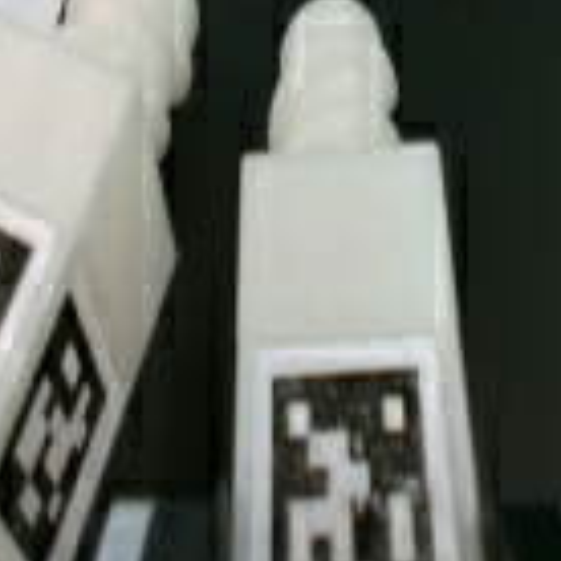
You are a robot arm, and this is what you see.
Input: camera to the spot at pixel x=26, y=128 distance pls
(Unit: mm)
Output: About 103 millimeters
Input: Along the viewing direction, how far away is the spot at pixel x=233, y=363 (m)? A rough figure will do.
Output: About 0.12 meters
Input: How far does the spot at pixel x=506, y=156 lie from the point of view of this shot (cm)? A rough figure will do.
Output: About 13 centimeters
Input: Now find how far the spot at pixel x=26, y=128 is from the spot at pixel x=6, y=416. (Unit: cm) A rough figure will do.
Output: About 3 centimeters
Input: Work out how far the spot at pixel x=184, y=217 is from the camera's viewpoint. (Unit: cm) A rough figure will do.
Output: About 13 centimeters
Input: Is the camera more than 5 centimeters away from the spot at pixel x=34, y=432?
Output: Yep
